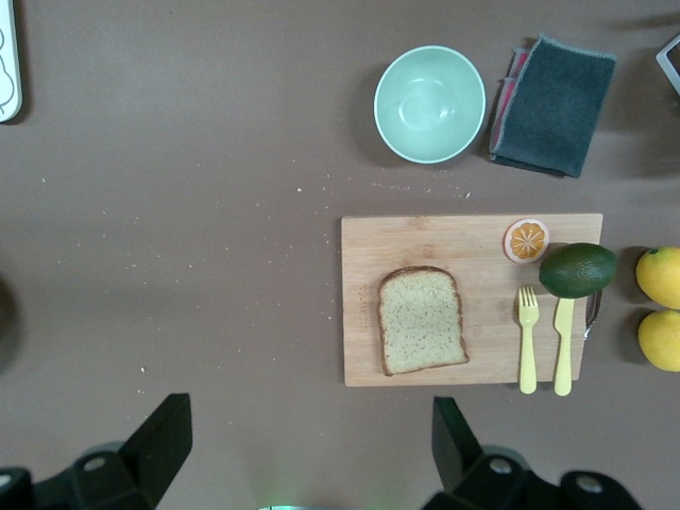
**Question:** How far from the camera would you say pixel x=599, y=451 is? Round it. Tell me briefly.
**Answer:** The camera sees pixel x=599, y=451 at a depth of 62 centimetres.

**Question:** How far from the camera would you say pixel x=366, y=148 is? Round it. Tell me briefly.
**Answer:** The camera sees pixel x=366, y=148 at a depth of 50 centimetres.

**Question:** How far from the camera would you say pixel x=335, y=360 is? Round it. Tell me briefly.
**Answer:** The camera sees pixel x=335, y=360 at a depth of 58 centimetres.

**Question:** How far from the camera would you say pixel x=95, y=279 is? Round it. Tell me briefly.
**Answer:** The camera sees pixel x=95, y=279 at a depth of 55 centimetres.

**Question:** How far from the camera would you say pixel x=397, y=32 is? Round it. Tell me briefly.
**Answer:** The camera sees pixel x=397, y=32 at a depth of 47 centimetres.

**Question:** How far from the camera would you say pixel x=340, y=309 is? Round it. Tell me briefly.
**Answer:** The camera sees pixel x=340, y=309 at a depth of 56 centimetres.

